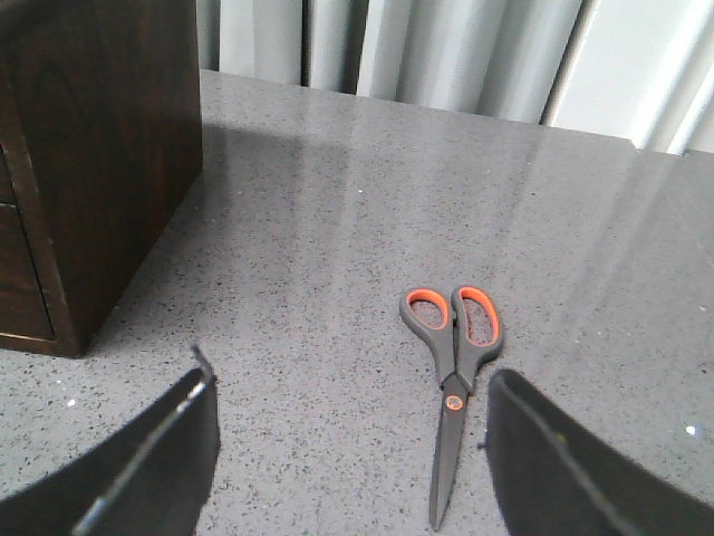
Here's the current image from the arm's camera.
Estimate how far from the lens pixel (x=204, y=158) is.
~0.560 m.
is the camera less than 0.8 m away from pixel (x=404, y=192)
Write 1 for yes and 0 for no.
1
